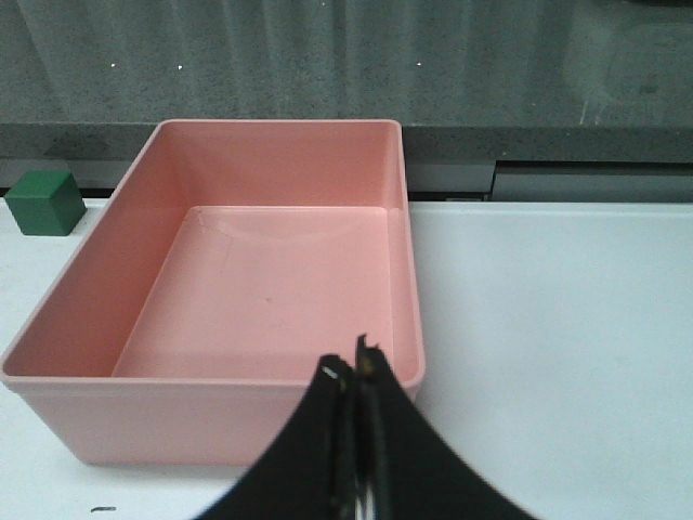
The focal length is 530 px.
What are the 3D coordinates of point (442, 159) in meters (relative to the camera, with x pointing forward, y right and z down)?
(0.565, 0.105, -0.093)

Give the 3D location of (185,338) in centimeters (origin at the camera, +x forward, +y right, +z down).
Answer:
(44.0, -12.9, 7.5)

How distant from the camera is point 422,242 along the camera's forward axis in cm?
54.0

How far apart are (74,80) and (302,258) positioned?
361mm

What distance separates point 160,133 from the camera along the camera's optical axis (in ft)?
1.702

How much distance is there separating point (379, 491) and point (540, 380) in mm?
379

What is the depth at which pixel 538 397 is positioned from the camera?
39.8cm

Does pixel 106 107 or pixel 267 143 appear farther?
pixel 106 107

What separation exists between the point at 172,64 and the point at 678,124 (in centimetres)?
56.5

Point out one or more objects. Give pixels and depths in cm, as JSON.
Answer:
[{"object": "pink bin", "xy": [205, 417], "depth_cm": 31.3}]

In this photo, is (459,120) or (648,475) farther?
(459,120)

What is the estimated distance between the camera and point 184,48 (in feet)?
2.312

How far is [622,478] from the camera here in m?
0.350

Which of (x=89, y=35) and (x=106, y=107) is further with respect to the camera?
(x=89, y=35)

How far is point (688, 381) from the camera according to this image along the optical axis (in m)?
0.406

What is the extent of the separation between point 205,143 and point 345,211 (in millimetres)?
161

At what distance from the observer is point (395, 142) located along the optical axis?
1.677 feet

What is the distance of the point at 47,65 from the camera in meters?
0.664
